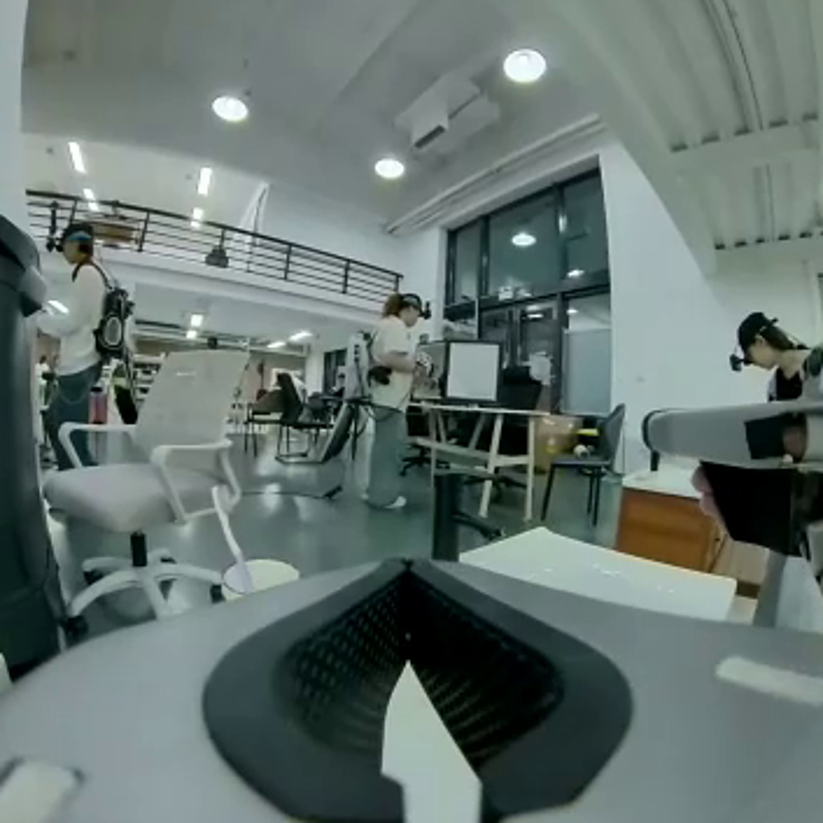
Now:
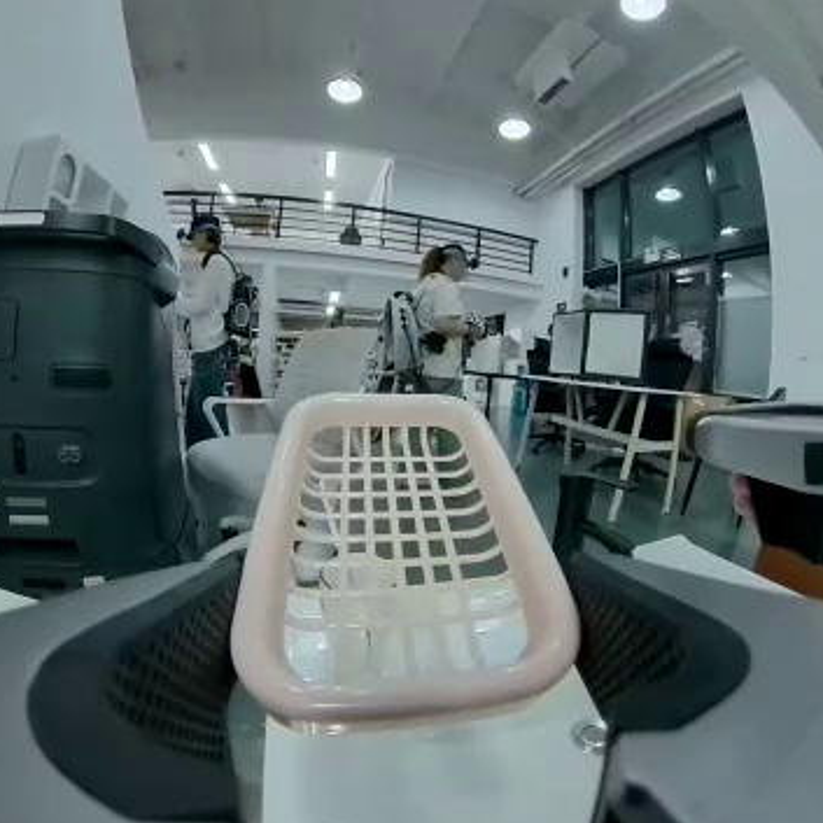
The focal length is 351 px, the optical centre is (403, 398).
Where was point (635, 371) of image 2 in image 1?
[491, 395]
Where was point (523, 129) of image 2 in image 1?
[397, 169]
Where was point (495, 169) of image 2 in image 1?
[367, 204]
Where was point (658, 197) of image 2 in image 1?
[514, 241]
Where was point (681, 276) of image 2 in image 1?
[532, 312]
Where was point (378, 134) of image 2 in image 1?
[258, 157]
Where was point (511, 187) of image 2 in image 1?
[380, 223]
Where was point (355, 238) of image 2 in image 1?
[222, 261]
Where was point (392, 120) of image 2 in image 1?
[274, 145]
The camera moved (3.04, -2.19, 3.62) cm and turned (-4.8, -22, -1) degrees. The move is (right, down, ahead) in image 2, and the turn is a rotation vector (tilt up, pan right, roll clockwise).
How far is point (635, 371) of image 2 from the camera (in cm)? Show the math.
In image 1: (491, 395)
Lens distortion: too large to triangulate
Depth by eye ≈ 186.0 cm
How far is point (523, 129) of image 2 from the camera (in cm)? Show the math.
In image 1: (397, 169)
Lens distortion: too large to triangulate
Depth by eye ≈ 459.7 cm
